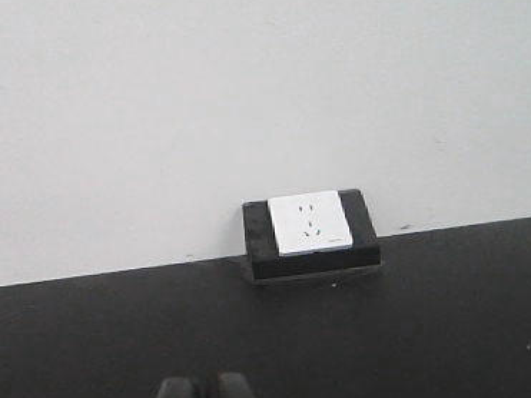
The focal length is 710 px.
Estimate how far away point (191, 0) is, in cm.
78.0
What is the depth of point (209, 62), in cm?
80.5
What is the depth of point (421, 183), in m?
0.875
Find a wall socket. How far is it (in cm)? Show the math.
Position in the image: (308, 221)
Opposite edges: (273, 227), (346, 218)
Size in pixels = sqrt((346 - 273)**2 + (227 - 218)**2) = 74 px
Physical size ~ 8.5 cm
Distance from the camera = focal length * physical size / size in pixels = 710 * 8.5 / 74 = 81.6 cm
